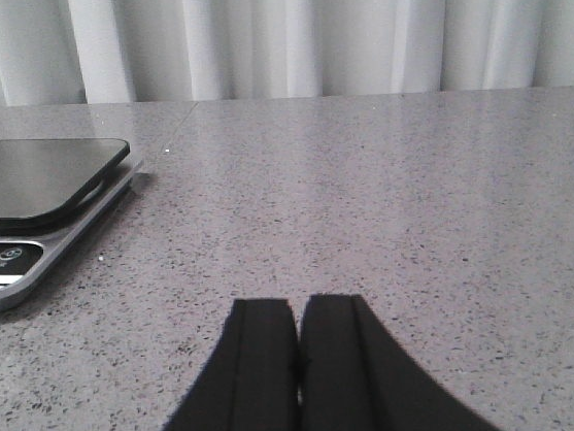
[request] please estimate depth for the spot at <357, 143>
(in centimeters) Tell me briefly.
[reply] The spot at <357, 143> sits about 49.8 centimetres away.
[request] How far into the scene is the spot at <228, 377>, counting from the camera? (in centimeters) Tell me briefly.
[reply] Close to 8.1 centimetres.
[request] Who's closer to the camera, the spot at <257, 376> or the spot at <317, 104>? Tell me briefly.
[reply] That's the spot at <257, 376>.
